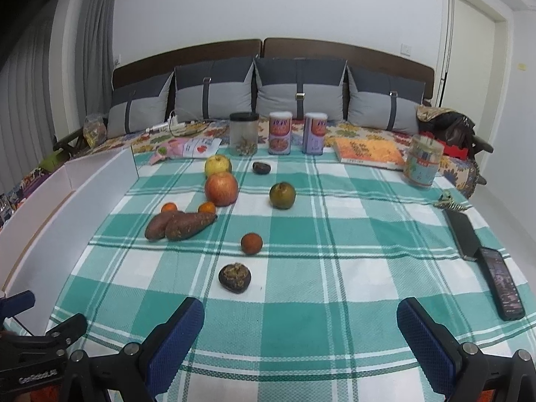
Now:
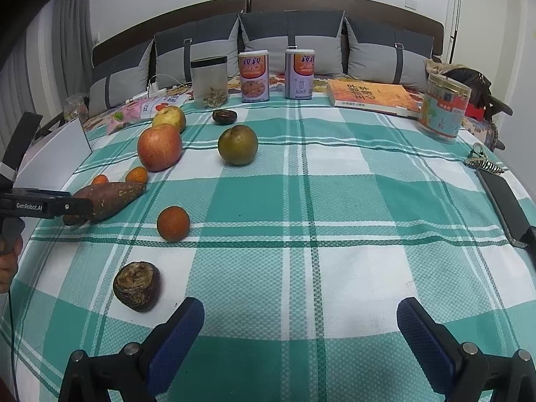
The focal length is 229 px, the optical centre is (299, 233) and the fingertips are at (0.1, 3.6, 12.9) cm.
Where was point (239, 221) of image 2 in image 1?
[292, 244]
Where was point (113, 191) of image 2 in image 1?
[195, 220]
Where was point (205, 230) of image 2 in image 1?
[271, 248]
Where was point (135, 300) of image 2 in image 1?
[238, 285]
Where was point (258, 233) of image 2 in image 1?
[304, 251]
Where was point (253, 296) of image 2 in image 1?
[307, 282]
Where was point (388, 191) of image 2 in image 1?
[377, 228]
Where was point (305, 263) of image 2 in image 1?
[333, 267]
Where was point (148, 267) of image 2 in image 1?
[245, 266]
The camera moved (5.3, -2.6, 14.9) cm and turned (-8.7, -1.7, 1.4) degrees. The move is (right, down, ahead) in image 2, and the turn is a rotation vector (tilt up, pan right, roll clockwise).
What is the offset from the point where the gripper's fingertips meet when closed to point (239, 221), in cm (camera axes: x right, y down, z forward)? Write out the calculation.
Same point in image 1: (292, 244)
Lens distortion: small
With the camera's turn undone = (292, 244) rotated by (8.7, 1.7, -1.4) degrees = (299, 209)
Disparity in x = 299 − 239 = 60 px
Pixels from centre = 299 − 299 = 0 px
Depth = (focal length × move right − pixels from centre × move ahead) ÷ disparity = (229 × 5.3 − 0 × 14.9) ÷ 60 = (1213.7 − 0) ÷ 60 = 1213.7 ÷ 60 = 20.2 cm
Right of the camera = (x − centre x) × depth ÷ focal length = (239 − 299) × 20.2 ÷ 229 = -5.3 cm
Down from the camera = (y − centre y) × depth ÷ focal length = (221 − 233) × 20.2 ÷ 229 = -1.1 cm
Offset = (right, down, depth) − fingertips = (-5.3, -1.1, 20.2) − (0.1, 3.6, 12.9) = (-5.4, -4.7, 7.3) cm
Between the fingers? no
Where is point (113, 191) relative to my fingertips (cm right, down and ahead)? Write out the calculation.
Same point in image 1: (195, 220)
Lens distortion: too large to triangulate
Depth ≈ 19.2 cm
Right of the camera ≈ -21.0 cm
Down from the camera ≈ -4.7 cm
Offset = (right, down, depth) − fingertips = (-21.0, -4.7, 19.2) − (0.1, 3.6, 12.9) = (-21.1, -8.3, 6.3) cm
Between the fingers? no
